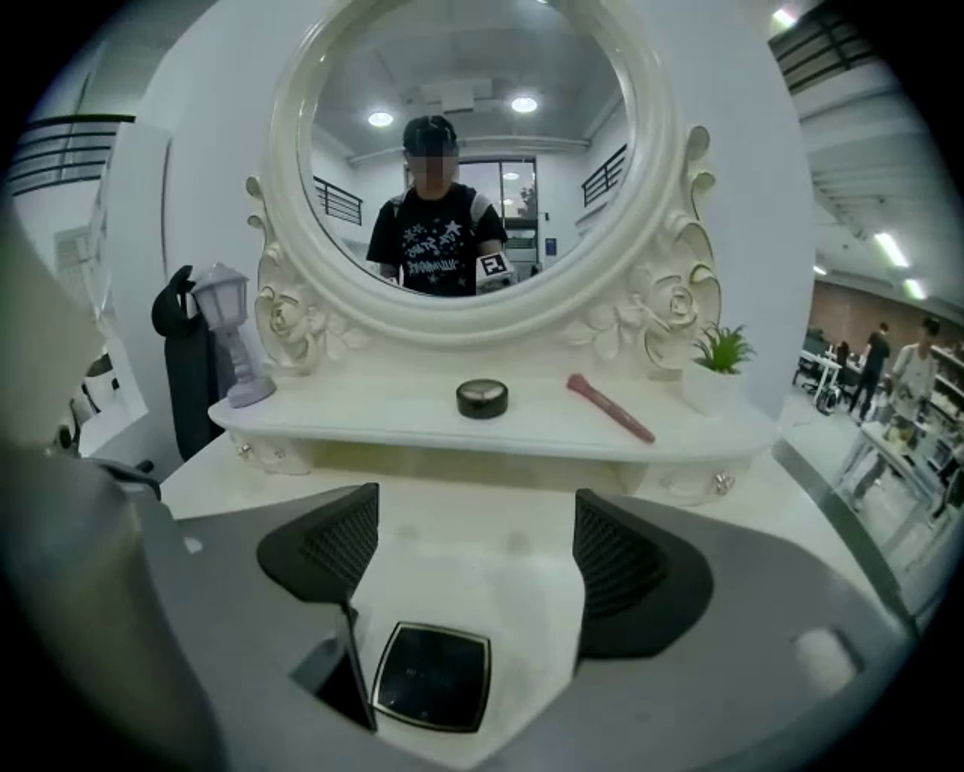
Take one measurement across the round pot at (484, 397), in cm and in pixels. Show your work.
Real span ~ 4.6 cm
Edge pixels: (457, 399), (508, 399)
Apparent span = 508 - 457 = 51 px
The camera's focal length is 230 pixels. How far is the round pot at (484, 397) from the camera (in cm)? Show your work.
Distance = focal length * real span / apparent span = 230 * 4.6 / 51 = 20.7 cm
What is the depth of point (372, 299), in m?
0.237
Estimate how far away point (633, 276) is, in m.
0.203
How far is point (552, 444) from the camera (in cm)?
16.6
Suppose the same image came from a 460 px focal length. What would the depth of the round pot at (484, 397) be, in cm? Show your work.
Distance = focal length * real span / apparent span = 460 * 4.6 / 51 = 41.5 cm
